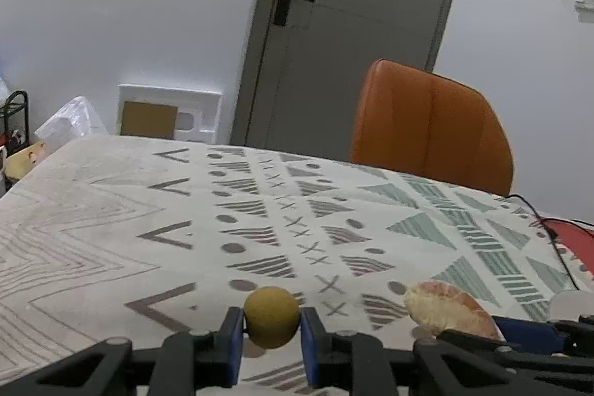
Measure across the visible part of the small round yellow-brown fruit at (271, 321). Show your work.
Physical size ≈ 2.5 cm
Opposite edges: (271, 286), (271, 348)
Size in the image = 348 - 286 = 62 px
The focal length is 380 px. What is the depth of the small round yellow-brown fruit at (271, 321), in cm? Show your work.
Depth = focal length · physical size / size in the image = 380 · 2.5 / 62 = 15.3 cm
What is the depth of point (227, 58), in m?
1.477
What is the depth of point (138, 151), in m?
0.410
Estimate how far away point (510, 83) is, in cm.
110.6
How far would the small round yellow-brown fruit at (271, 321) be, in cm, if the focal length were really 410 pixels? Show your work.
Depth = focal length · physical size / size in the image = 410 · 2.5 / 62 = 16.5 cm
